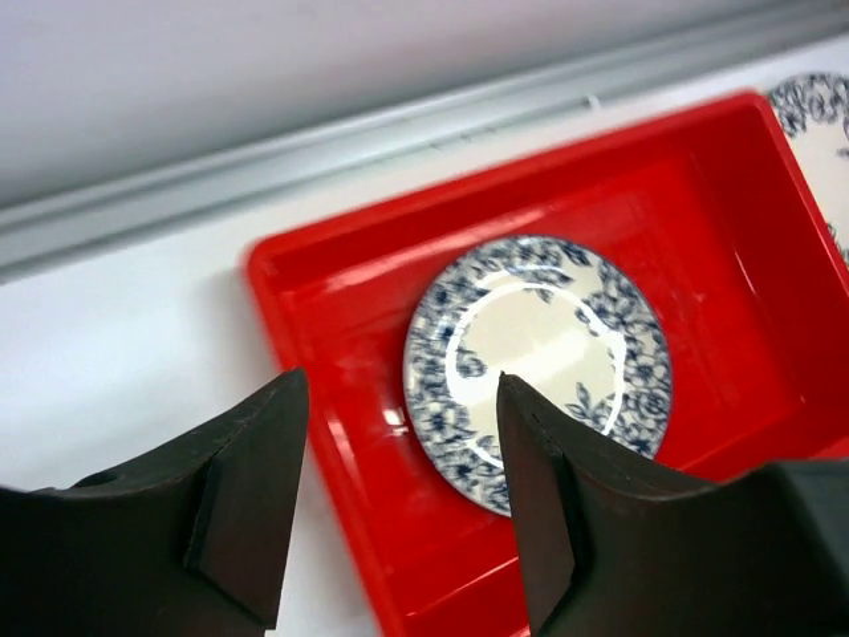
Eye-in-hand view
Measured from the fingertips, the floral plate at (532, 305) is 11 in away.
